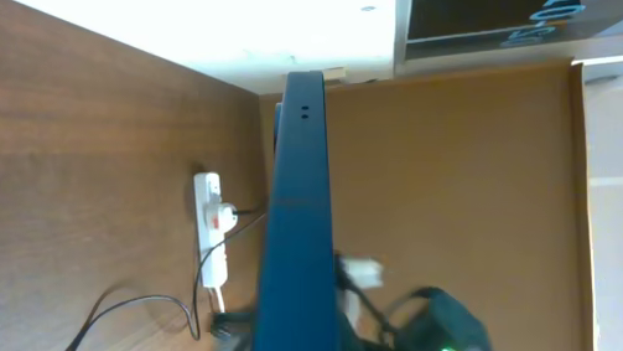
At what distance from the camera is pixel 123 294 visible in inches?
20.23

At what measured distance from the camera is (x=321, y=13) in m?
0.512

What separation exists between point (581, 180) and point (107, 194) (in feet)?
3.243

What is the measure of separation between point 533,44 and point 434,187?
16.01 inches

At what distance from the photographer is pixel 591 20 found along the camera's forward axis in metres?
0.810

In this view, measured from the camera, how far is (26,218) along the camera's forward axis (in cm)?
38.8

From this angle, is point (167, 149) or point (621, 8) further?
point (621, 8)

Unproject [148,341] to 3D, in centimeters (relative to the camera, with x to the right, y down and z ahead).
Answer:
(-22.9, 23.3, 55.8)

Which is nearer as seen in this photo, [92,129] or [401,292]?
[92,129]

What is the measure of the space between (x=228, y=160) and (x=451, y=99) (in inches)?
22.19

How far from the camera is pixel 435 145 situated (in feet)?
3.316

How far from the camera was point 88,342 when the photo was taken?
45.3cm

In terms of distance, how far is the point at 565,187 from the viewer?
0.948 meters

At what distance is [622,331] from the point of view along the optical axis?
2439 mm

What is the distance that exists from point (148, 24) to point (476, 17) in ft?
1.889

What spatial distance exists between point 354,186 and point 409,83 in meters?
0.297

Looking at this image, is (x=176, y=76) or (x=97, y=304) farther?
(x=176, y=76)

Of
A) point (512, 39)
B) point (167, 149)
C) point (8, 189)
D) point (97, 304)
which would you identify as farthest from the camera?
point (512, 39)

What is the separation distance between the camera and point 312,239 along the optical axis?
86 millimetres

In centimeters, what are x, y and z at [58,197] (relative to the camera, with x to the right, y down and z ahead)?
(-27.1, 2.4, 42.8)

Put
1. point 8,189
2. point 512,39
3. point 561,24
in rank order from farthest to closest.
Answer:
1. point 512,39
2. point 561,24
3. point 8,189

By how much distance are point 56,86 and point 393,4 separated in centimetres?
40.9

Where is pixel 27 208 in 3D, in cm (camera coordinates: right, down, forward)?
(-27.9, 3.3, 39.1)
